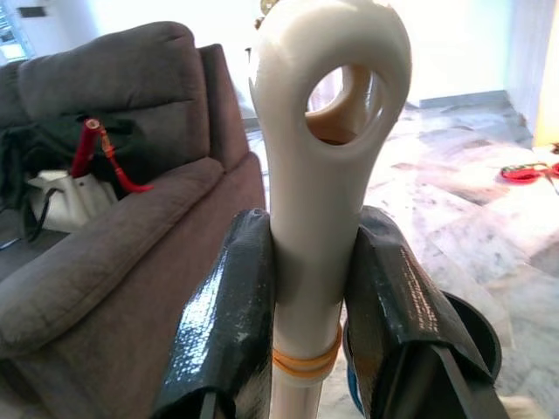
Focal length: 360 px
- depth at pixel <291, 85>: 60 mm
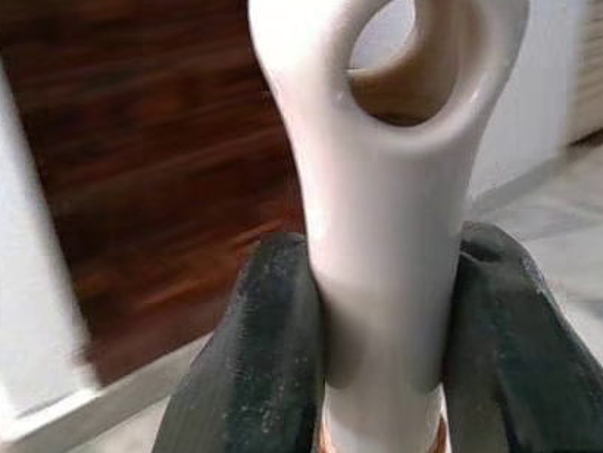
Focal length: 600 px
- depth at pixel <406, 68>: 66 mm
